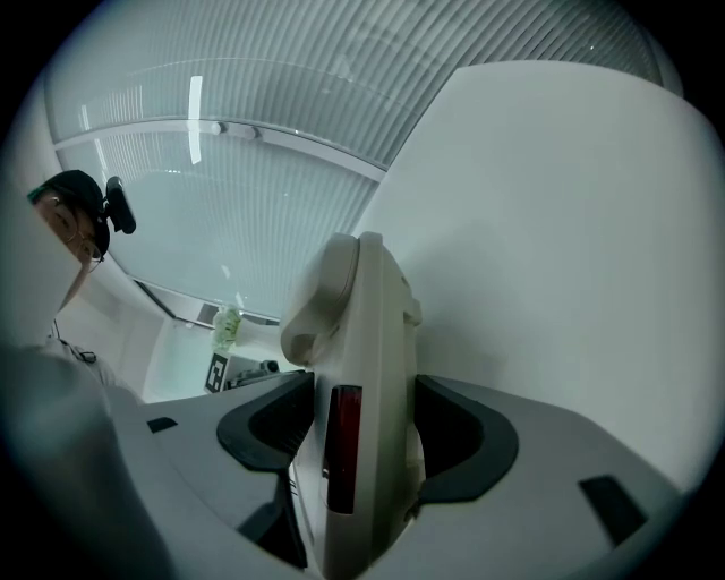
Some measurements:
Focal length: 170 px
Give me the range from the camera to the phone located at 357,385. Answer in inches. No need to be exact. I'd say 2 inches.
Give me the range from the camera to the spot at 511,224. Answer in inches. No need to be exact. I'd say 4 inches.
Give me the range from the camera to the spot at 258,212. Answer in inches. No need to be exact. I'd say 17 inches.
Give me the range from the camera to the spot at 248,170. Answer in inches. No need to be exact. I'd say 13 inches.
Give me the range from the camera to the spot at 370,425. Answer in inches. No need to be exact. I'd say 2 inches.
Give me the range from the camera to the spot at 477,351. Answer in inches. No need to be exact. I'd say 4 inches.
